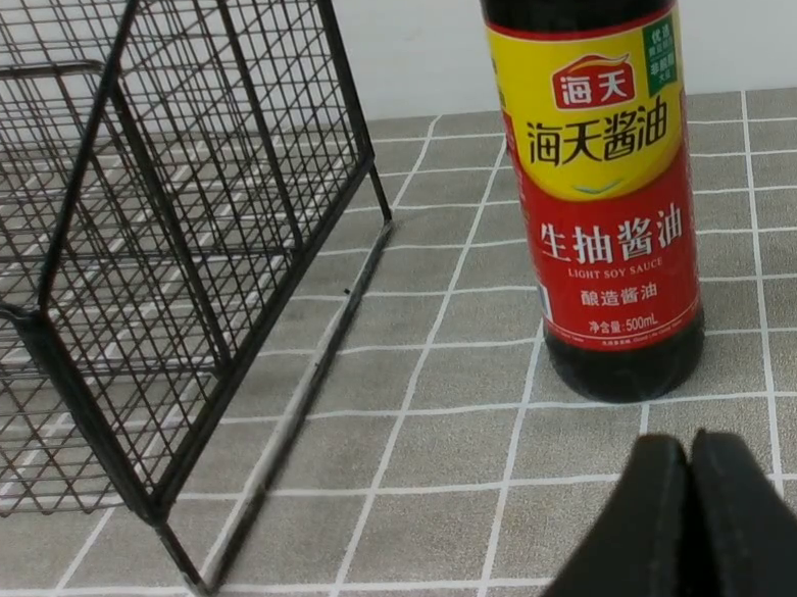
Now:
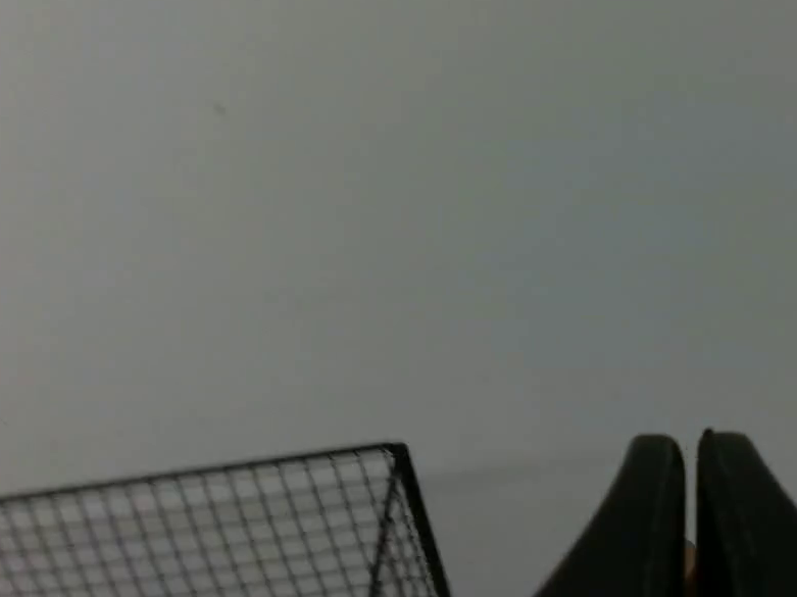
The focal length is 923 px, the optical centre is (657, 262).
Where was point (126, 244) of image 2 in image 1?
out of view
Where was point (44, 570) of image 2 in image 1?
out of view
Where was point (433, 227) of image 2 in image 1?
out of view
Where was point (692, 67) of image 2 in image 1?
out of view
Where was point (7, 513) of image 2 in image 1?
out of view
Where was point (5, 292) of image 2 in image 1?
out of view
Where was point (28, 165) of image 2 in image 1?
out of view
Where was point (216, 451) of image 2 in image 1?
out of view
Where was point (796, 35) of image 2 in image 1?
out of view
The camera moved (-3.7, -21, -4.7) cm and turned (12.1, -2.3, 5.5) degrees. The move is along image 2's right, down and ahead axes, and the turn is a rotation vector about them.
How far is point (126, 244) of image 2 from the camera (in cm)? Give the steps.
In image 1: out of view, so can't triangulate
Estimated depth ~ 55.0 cm
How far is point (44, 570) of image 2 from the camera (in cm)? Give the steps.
In image 1: out of view, so can't triangulate
Estimated depth ~ 65.8 cm
